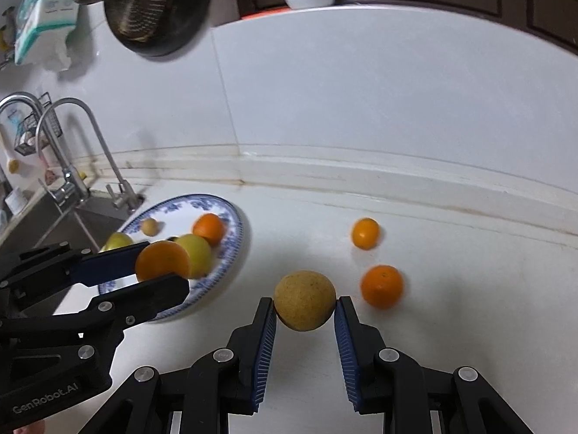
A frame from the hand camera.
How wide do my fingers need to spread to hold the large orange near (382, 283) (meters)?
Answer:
0.039 m
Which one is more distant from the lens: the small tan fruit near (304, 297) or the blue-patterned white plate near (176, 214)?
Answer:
The blue-patterned white plate
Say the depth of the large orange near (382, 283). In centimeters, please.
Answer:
22.3 cm
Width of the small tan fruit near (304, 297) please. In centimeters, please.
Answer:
2.7 cm
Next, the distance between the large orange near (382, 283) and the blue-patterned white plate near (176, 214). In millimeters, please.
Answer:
308 mm
